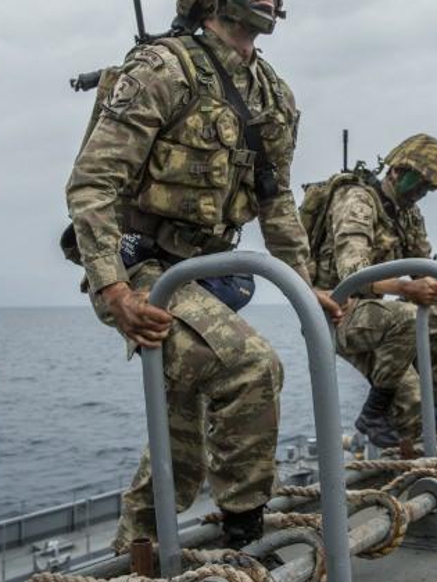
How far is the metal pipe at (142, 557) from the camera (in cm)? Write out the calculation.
Opposite edges: (143, 538), (143, 576)
Real size ≈ 9.4 cm
Apparent size = 576 − 538 = 38 px
Focal length ≈ 800 px
Depth = focal length × real size ÷ apparent size = 800 × 9.4 ÷ 38 = 197.9 cm
